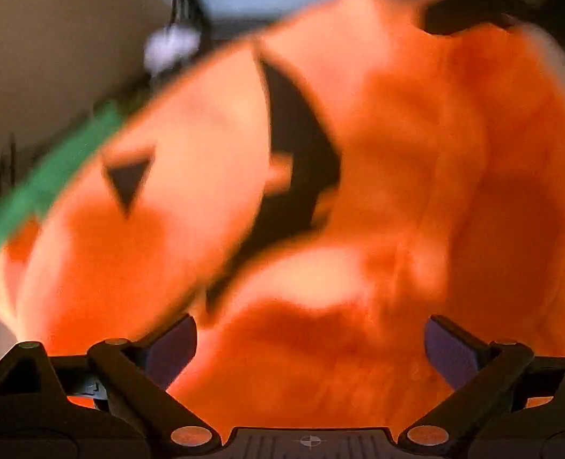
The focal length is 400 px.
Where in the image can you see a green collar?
(40, 185)

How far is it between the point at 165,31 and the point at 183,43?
82 mm

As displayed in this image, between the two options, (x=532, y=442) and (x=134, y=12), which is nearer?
(x=532, y=442)

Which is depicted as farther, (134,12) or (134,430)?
(134,12)

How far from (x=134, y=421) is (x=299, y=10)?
0.38 meters

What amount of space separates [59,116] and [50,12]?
0.429ft

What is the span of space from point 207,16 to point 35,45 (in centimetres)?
21.9

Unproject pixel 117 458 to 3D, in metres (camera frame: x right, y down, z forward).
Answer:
(-0.028, 0.038, 0.054)

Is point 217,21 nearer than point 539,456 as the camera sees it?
No

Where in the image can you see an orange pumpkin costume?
[362,201]

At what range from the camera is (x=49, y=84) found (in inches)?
15.56

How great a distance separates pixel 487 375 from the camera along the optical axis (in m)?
0.08

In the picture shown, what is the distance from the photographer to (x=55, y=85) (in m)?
0.40

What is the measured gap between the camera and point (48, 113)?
1.338 feet

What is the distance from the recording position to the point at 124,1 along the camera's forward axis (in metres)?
0.42

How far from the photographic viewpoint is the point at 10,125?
1.234 ft

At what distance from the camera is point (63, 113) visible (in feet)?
1.38

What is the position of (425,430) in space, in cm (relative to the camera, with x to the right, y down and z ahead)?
(2.4, 3.5, 6.0)

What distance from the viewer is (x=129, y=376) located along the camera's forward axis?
0.266ft
